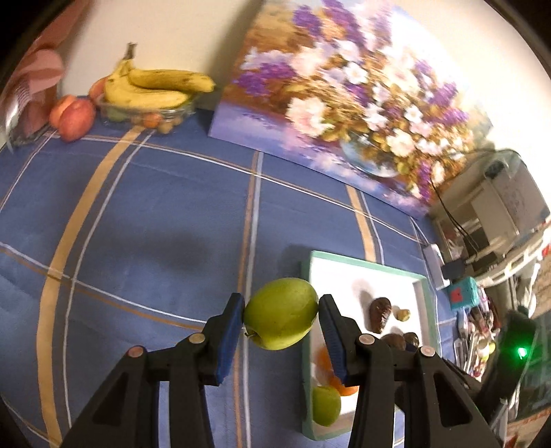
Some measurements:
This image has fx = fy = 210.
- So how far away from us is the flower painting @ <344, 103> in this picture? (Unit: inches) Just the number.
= 11.5
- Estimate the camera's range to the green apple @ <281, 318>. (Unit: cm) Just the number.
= 10.5
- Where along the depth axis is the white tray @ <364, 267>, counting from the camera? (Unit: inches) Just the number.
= 12.0
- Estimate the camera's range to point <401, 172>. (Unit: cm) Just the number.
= 40.2
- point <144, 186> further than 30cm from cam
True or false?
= false
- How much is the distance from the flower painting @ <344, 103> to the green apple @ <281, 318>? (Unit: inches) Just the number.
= 13.9
